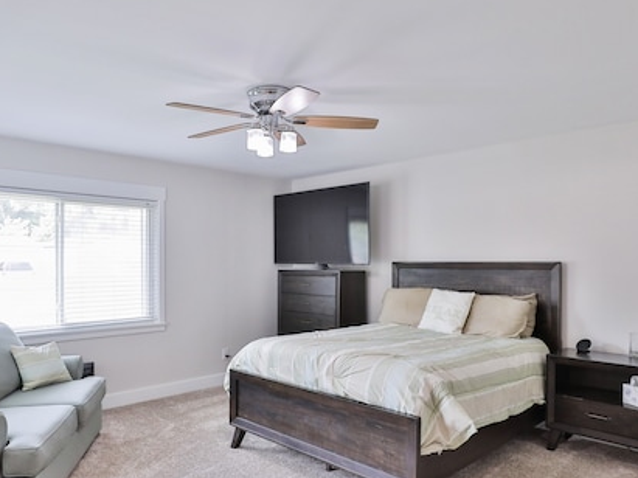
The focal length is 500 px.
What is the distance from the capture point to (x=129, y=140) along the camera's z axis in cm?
410

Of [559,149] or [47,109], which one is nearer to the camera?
[47,109]

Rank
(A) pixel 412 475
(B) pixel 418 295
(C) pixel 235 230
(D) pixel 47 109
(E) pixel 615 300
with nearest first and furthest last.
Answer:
1. (A) pixel 412 475
2. (D) pixel 47 109
3. (E) pixel 615 300
4. (B) pixel 418 295
5. (C) pixel 235 230

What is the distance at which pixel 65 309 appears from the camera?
432 cm

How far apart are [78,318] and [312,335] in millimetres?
2199

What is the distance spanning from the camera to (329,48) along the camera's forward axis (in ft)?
7.80

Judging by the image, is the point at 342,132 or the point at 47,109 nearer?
the point at 47,109

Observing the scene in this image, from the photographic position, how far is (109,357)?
14.8ft

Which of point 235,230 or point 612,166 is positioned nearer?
point 612,166

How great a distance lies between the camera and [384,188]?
5.29 metres

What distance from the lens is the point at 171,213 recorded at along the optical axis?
199 inches

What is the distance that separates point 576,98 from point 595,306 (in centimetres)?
163

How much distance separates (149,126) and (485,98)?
2326 millimetres

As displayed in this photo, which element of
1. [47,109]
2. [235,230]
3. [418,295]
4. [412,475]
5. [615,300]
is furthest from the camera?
[235,230]

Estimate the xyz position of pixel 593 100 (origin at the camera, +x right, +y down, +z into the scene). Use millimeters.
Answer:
(1694, -858, 3283)

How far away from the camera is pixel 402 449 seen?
2.65 m

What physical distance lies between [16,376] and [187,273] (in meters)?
2.07

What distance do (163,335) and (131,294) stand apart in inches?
21.1

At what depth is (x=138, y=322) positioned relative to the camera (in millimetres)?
4780

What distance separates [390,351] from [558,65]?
1.87 m

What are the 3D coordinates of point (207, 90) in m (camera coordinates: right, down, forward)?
(-0.65, -0.86, 2.90)

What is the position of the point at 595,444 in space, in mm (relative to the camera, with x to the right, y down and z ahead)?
(1999, 1502, 3781)

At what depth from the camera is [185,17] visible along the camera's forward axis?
6.77 ft
